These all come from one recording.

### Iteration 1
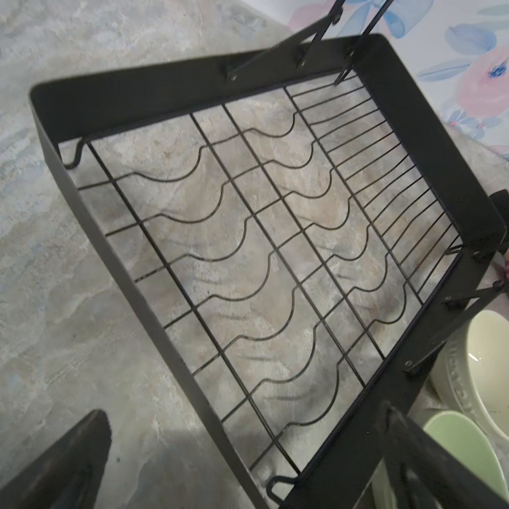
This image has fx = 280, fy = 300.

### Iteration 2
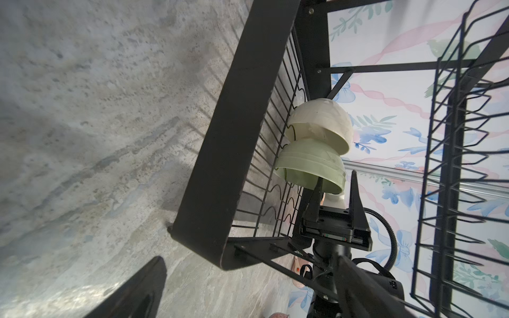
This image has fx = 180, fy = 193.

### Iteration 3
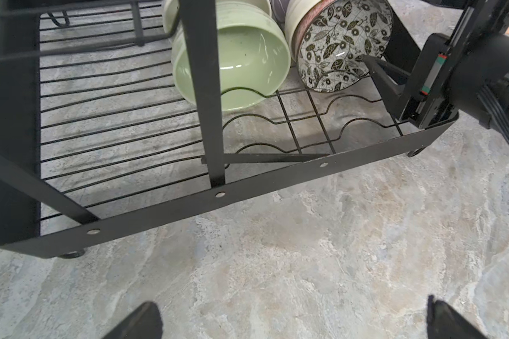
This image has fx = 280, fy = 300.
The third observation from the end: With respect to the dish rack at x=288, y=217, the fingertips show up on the left side of the frame.
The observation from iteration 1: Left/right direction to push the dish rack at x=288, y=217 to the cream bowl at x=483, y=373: right.
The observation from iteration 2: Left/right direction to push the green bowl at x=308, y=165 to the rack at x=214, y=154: left.
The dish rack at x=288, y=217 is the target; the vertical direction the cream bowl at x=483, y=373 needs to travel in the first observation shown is up.
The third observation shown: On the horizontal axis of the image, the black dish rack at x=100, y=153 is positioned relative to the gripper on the left.
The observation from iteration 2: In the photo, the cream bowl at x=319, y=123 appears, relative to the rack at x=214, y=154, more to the right.
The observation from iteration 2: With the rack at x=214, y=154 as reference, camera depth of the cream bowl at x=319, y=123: farther.
